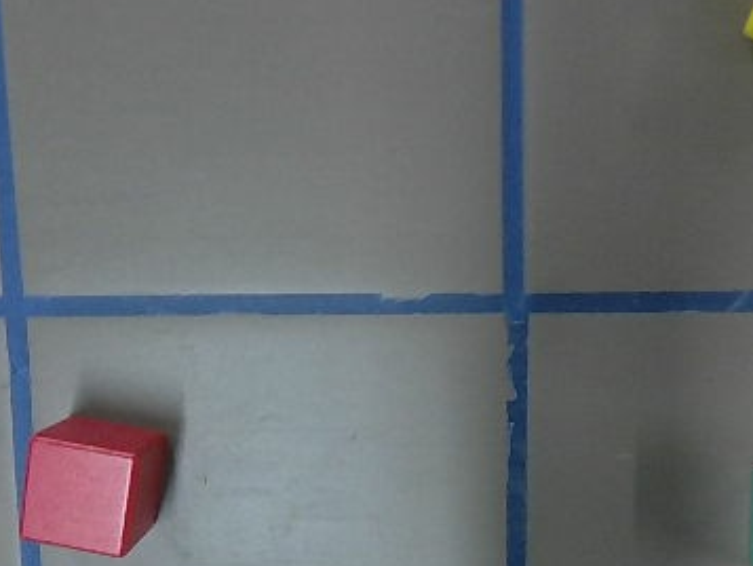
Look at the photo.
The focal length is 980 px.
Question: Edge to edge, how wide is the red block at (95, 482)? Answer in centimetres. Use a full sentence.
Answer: Edge to edge, the red block at (95, 482) spans 6.3 centimetres.

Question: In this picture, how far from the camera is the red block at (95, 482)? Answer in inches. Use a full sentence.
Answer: The range from the camera to the red block at (95, 482) is 16.9 inches.

